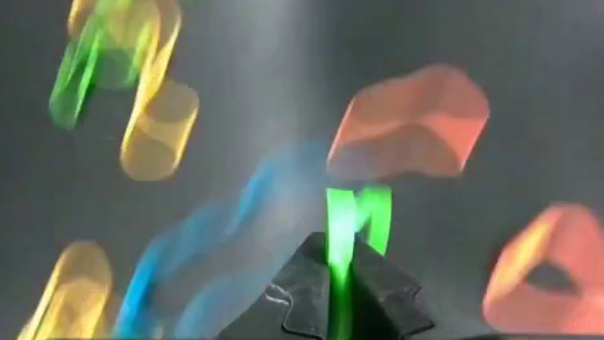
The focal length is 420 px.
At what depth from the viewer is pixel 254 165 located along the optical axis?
0.242m

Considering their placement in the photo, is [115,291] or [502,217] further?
[115,291]

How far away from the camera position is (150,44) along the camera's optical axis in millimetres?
263

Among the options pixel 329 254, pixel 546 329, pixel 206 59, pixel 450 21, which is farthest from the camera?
pixel 206 59

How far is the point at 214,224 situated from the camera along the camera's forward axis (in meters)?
0.240

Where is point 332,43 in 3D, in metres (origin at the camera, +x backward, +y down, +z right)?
(-0.244, -0.073, 0.018)

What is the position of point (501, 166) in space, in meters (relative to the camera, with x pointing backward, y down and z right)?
(-0.221, -0.002, 0.105)

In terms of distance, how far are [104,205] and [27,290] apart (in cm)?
7.2

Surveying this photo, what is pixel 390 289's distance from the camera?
7.2 cm

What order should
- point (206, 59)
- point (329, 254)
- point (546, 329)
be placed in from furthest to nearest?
point (206, 59) → point (546, 329) → point (329, 254)

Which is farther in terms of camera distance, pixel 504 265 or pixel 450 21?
pixel 450 21

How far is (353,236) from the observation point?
0.318ft

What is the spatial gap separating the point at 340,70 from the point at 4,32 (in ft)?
0.755

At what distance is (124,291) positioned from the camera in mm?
243

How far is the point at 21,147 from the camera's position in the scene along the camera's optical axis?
10.55 inches

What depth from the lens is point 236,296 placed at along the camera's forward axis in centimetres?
23.3

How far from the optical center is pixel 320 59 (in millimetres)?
244

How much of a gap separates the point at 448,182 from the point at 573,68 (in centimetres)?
8.8

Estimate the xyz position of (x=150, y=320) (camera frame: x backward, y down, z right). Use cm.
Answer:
(-23.9, 8.7, -8.8)

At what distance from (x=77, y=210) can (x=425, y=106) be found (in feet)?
0.708

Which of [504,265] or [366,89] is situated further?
[366,89]

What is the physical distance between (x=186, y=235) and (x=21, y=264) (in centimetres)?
11.1

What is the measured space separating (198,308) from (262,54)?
0.498 ft
